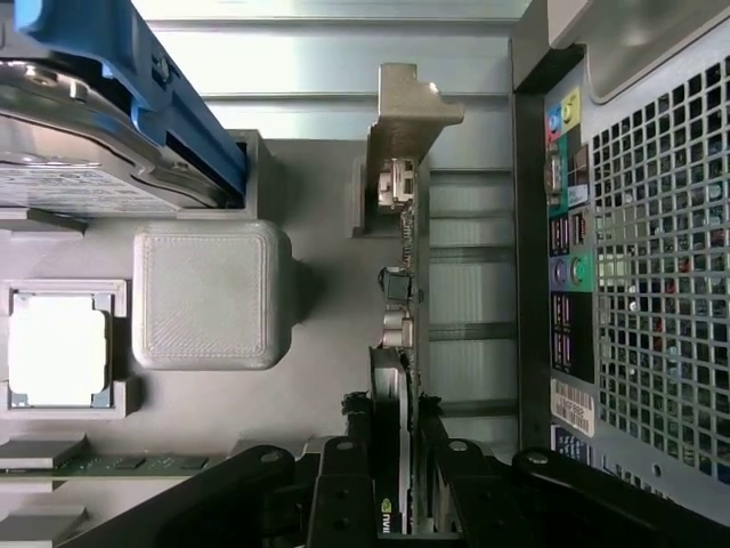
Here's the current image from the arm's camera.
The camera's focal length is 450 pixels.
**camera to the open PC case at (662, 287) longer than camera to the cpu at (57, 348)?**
no

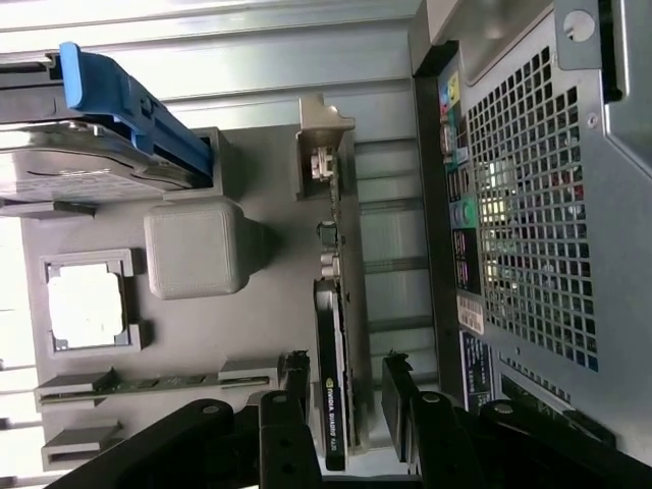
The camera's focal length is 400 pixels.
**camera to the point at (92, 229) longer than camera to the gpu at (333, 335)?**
yes

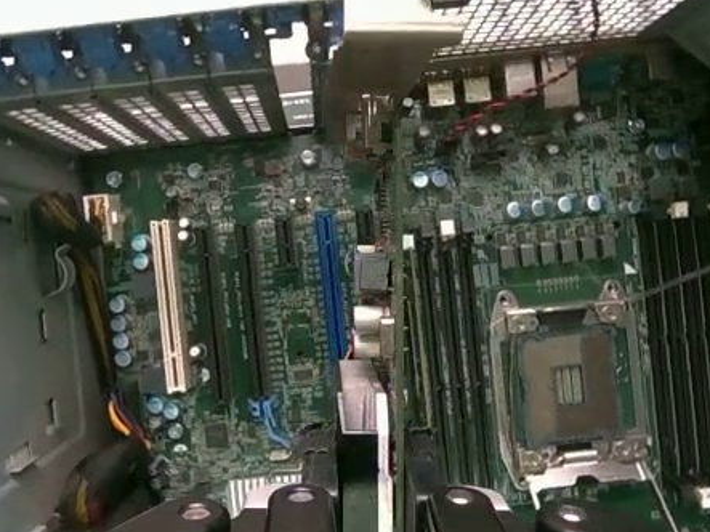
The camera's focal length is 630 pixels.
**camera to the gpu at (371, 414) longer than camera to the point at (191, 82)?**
no

